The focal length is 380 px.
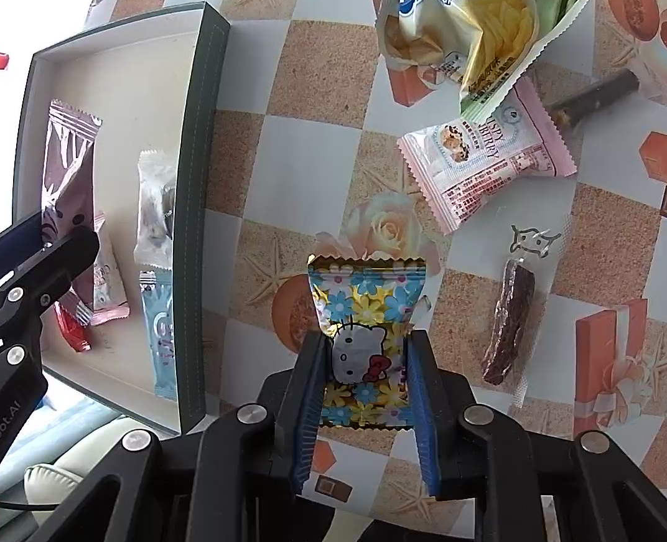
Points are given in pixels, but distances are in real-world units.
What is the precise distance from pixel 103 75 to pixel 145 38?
0.054 metres

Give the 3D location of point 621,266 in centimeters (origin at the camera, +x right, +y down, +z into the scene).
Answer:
(16.1, 0.0, 17.3)

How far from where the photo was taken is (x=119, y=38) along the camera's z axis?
0.713 ft

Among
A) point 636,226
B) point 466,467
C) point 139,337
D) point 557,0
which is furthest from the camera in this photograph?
point 139,337

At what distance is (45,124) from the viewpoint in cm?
26.7

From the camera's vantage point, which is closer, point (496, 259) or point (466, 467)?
point (466, 467)

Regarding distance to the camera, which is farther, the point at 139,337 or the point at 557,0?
the point at 139,337

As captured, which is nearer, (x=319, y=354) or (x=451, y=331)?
(x=319, y=354)

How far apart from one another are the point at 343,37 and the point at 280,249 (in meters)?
0.132

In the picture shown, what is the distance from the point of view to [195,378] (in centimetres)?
24.8

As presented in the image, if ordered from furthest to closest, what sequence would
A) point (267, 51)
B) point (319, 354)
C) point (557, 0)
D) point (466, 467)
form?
point (267, 51) → point (557, 0) → point (319, 354) → point (466, 467)

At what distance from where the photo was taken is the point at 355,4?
190mm

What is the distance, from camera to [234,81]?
0.719ft

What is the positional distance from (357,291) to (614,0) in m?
0.238

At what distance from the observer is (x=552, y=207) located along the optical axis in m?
0.180

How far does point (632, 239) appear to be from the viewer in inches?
6.63

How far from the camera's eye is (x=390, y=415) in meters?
0.113

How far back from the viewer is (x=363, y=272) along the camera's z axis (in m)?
0.108

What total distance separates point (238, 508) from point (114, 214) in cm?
26.1

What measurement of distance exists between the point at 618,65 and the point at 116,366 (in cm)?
41.7

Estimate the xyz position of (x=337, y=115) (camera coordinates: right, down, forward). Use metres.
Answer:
(0.001, -0.087, 0.205)

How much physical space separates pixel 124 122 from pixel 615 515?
0.322 metres

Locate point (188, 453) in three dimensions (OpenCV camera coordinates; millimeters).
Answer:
(-31, 39, 71)
